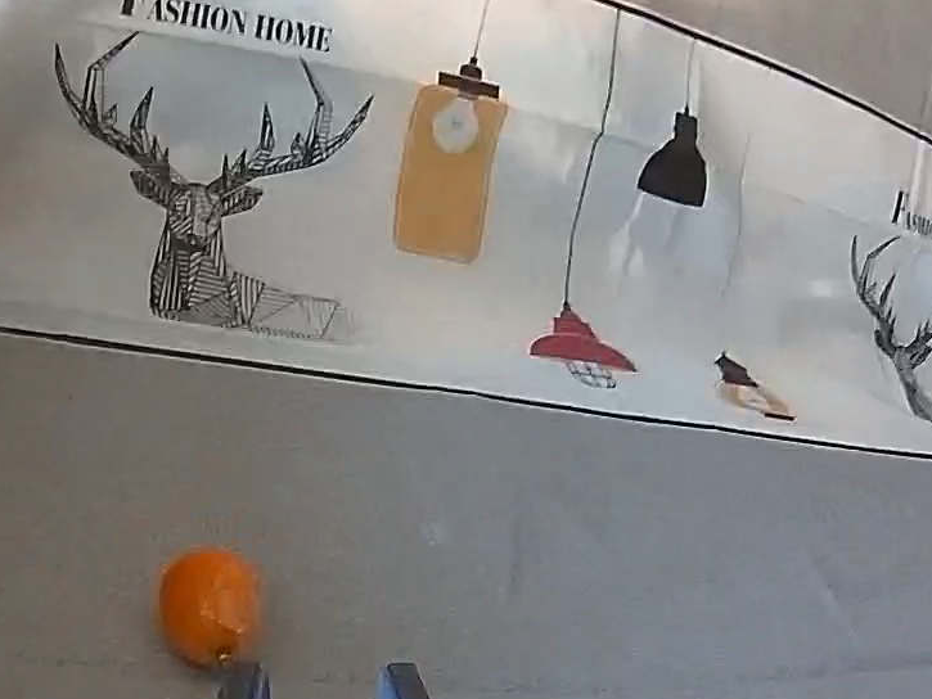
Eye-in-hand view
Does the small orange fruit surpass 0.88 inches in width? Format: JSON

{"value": true}

